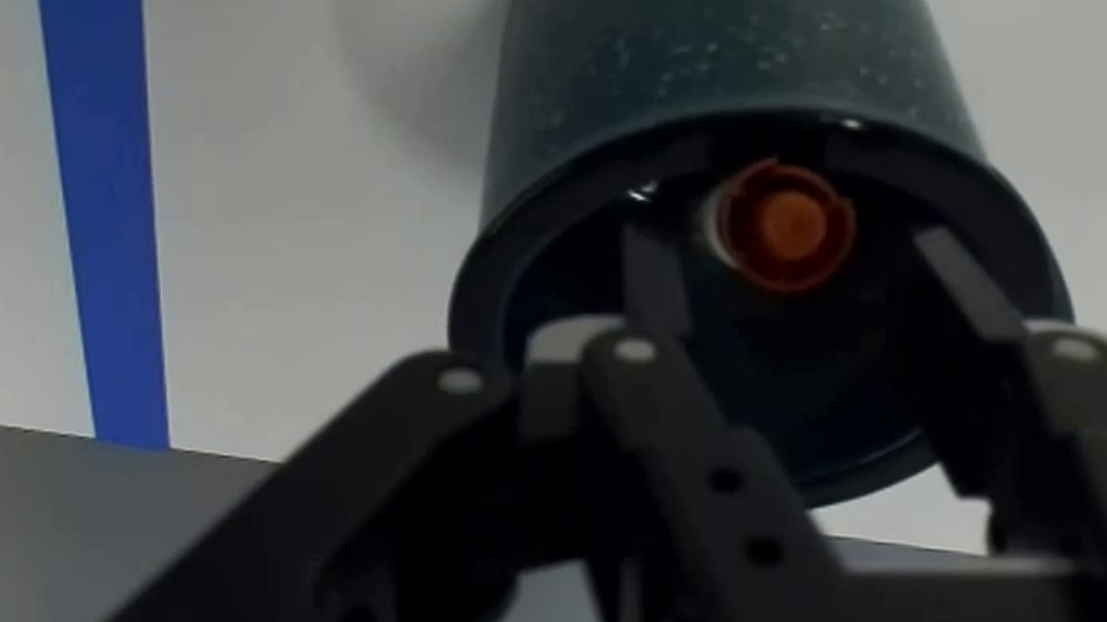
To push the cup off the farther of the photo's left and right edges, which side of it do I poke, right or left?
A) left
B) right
B
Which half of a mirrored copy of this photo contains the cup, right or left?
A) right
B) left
B
